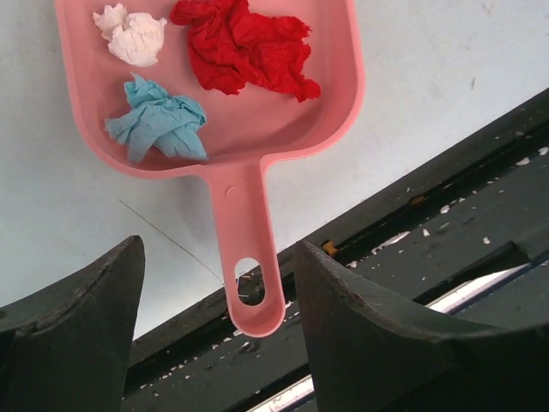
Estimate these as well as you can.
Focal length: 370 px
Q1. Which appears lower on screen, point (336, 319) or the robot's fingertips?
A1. point (336, 319)

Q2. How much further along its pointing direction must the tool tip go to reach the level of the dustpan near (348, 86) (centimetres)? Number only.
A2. 9.0

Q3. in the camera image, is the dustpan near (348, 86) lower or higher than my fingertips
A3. higher

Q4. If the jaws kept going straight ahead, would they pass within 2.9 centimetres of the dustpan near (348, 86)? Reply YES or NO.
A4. NO

